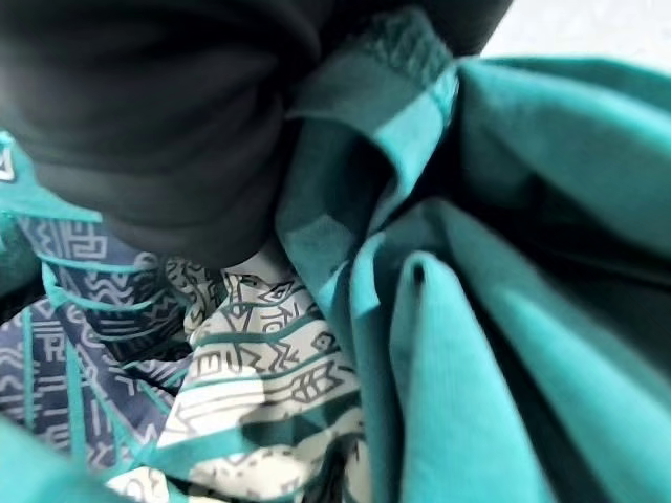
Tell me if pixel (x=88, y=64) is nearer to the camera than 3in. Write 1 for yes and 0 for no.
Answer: 1
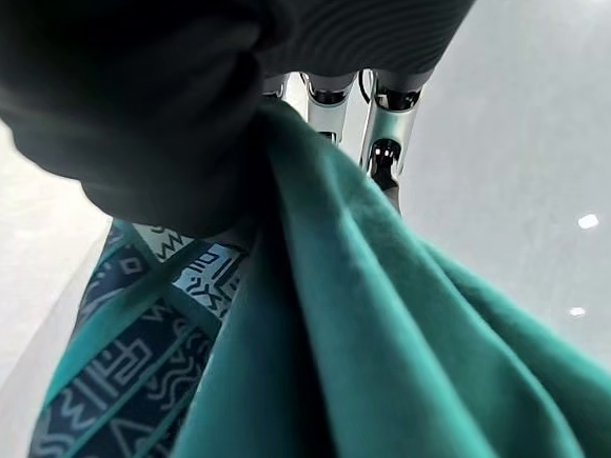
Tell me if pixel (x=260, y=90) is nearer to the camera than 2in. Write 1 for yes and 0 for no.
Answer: 0
